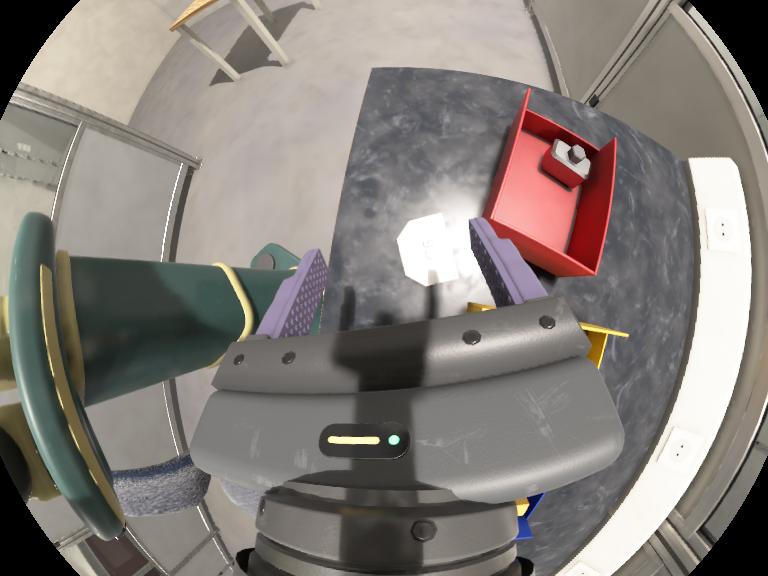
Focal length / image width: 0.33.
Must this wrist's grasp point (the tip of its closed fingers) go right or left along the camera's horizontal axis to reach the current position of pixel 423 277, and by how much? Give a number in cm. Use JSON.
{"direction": "right", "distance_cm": 3.9}

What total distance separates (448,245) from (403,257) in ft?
0.180

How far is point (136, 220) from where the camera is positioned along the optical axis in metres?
1.016

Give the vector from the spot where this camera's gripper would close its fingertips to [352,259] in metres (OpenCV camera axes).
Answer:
(-0.047, -0.012, 0.173)

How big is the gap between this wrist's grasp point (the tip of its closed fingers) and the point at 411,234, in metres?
0.149

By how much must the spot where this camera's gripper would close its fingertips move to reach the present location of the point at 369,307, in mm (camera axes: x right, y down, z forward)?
(-25, 50, 170)

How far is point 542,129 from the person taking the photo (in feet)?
0.829

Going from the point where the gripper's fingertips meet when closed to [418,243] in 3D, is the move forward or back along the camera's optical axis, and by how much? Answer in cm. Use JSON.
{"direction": "forward", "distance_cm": 14.0}

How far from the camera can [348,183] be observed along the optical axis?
12.73 inches

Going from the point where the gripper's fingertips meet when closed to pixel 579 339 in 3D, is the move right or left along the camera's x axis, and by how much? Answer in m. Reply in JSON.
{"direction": "right", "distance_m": 0.041}

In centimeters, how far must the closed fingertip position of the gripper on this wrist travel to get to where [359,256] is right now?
17.6

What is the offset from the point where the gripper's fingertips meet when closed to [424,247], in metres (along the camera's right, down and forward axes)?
(0.041, -0.022, 0.139)

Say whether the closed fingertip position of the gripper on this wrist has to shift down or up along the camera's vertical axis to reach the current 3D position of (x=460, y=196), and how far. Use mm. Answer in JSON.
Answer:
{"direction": "up", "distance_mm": 92}

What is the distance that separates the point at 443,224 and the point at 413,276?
0.071m

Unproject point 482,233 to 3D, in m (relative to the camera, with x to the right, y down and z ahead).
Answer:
(0.050, -0.028, 0.120)

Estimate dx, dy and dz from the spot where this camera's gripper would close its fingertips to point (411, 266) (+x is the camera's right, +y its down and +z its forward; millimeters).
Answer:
(26, 0, 142)

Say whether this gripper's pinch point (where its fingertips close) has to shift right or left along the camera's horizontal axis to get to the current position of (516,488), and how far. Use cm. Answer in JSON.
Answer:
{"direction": "right", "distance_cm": 1.7}

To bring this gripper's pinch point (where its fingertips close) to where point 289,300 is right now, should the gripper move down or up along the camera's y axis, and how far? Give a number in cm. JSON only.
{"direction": "down", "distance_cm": 3.1}

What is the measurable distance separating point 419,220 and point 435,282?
2.98 inches

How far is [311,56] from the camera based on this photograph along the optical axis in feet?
4.060
